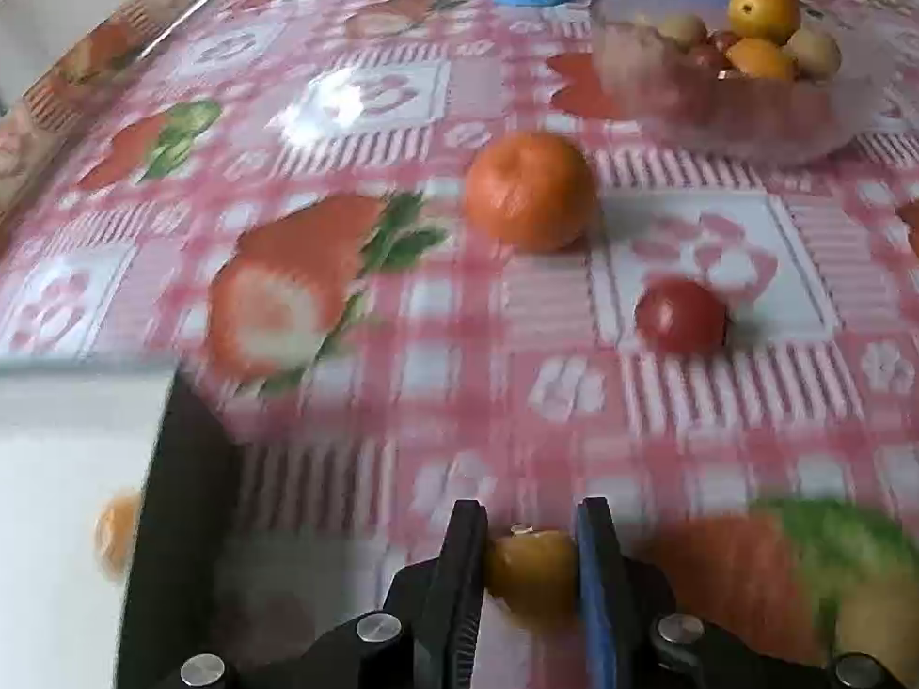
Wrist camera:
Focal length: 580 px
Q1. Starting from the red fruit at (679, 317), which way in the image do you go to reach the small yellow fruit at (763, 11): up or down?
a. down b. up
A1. b

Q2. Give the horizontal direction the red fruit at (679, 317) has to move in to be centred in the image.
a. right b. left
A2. b

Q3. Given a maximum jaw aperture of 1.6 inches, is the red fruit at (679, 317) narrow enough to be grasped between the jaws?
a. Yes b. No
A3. a

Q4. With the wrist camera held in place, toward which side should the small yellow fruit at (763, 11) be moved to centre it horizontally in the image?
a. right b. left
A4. b

